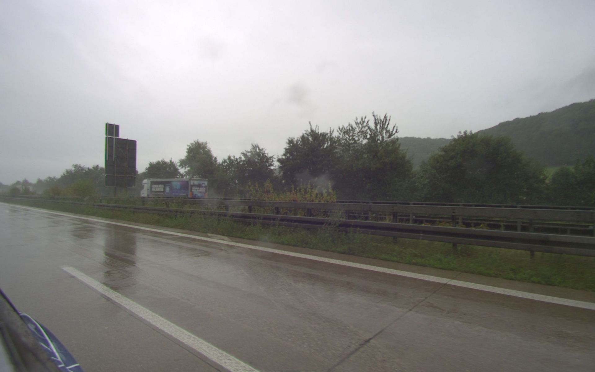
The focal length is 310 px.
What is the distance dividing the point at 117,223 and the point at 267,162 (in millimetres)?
31394

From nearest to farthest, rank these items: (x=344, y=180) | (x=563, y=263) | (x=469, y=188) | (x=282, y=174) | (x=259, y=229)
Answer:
(x=563, y=263) → (x=259, y=229) → (x=469, y=188) → (x=344, y=180) → (x=282, y=174)

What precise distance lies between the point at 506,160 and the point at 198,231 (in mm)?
25773

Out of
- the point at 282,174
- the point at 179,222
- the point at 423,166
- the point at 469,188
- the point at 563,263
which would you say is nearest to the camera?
the point at 563,263

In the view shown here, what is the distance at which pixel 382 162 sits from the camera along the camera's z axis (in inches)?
1250

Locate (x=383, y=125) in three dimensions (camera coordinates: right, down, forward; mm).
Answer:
(10083, -6424, 34584)

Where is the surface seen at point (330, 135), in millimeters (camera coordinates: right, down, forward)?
(4694, -6072, 38695)

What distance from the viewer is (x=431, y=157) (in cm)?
3150

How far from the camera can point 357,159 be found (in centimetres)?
3515

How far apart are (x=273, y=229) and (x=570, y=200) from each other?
25.8 meters

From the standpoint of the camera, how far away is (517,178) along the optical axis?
26.7 meters

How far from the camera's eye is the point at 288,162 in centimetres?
3915

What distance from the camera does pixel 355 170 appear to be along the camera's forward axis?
110 ft

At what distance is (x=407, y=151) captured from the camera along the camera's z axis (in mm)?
32922

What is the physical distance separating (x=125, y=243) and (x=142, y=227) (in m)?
3.77

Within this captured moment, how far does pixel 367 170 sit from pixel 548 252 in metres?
28.3

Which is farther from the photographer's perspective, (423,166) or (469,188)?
(423,166)

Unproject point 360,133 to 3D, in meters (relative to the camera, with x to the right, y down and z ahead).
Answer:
(7.95, -5.88, 36.56)

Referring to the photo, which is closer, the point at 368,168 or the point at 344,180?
the point at 368,168

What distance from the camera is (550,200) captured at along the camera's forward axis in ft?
82.3

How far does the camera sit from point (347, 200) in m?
35.3

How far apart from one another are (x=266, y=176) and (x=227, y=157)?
11.7 metres

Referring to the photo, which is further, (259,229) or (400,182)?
(400,182)
